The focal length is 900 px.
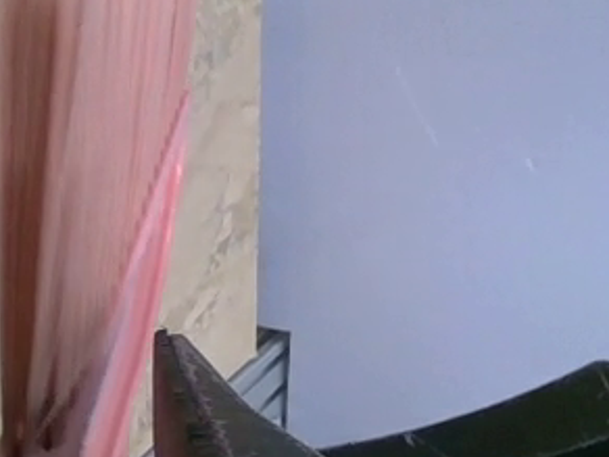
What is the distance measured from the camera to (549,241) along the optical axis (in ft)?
2.031

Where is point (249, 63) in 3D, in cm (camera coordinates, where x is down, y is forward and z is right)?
(-11.3, 61.9, -3.9)

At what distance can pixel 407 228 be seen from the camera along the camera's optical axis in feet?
2.139

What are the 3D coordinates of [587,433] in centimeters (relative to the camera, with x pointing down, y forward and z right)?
(4.3, 20.8, 5.7)

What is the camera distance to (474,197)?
628mm

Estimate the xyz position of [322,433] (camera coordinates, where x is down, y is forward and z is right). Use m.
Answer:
(0.162, 0.737, 0.010)

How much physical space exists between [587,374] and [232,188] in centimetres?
42.4

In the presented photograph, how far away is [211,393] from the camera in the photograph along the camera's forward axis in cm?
11.2

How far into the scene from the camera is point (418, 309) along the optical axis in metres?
0.670

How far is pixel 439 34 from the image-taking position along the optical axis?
23.65 inches

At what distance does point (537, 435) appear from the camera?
21.3 centimetres

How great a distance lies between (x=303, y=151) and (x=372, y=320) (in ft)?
0.440

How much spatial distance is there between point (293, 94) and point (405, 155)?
8.9 cm

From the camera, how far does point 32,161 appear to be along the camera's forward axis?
3.94 inches

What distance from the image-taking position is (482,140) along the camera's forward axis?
0.614 metres
